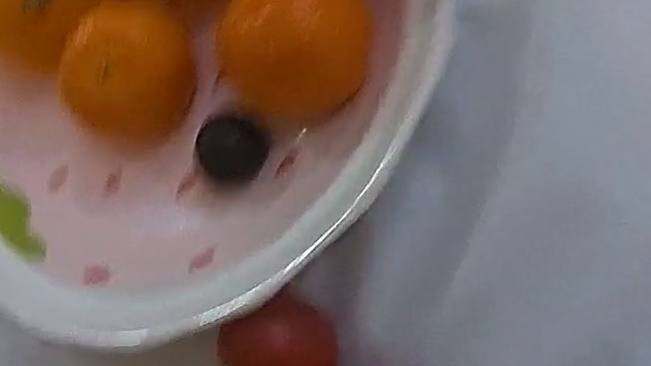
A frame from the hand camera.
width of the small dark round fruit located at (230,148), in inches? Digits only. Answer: 0.9
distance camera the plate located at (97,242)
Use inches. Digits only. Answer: 7.5
